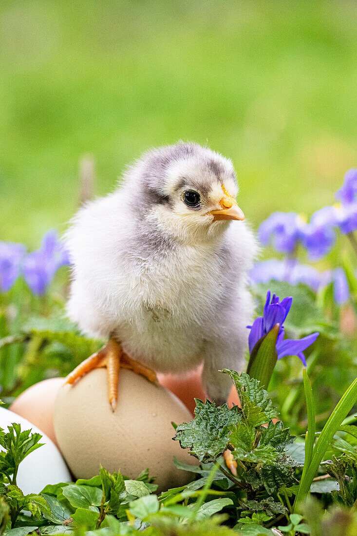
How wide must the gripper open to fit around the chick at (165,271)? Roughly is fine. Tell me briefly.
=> Around 2 inches, I'd say.
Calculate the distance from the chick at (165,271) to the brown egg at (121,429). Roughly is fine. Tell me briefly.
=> 2 inches
